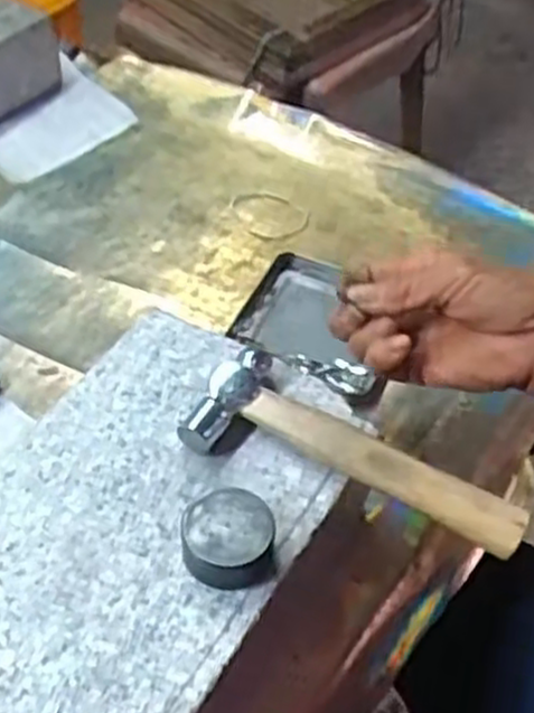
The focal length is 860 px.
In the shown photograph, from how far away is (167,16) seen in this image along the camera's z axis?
50.94 inches

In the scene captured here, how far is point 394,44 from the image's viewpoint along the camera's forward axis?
1214 mm

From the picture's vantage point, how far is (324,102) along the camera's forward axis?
3.987 feet

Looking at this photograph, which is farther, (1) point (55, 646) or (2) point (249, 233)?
(2) point (249, 233)

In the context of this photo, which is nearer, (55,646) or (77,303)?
(55,646)

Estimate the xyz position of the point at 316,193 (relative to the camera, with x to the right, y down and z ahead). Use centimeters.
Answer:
(3.7, -12.4, 66.1)

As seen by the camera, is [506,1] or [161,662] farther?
[506,1]

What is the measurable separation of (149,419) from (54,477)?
54 mm

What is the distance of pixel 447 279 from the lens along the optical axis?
436 millimetres

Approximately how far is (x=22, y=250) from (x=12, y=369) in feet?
0.395

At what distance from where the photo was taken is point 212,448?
398 mm

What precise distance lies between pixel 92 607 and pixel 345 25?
99.8cm

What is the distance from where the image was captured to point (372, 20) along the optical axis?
1.179 m

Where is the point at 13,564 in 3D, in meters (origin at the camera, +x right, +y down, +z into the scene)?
(-0.108, 0.089, 0.356)

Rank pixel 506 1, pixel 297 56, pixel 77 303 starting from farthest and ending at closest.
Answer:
pixel 506 1 → pixel 297 56 → pixel 77 303

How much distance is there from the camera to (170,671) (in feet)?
1.074

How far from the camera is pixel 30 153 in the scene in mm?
695

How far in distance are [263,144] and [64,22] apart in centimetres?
128.2

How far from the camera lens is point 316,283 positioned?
0.594m

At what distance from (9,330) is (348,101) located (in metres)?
0.831

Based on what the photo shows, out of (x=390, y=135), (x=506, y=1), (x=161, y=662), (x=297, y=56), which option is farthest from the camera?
(x=506, y=1)

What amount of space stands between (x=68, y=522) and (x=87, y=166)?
0.392 m

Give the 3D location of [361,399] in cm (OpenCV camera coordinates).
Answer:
(5.6, 2.6, 51.9)
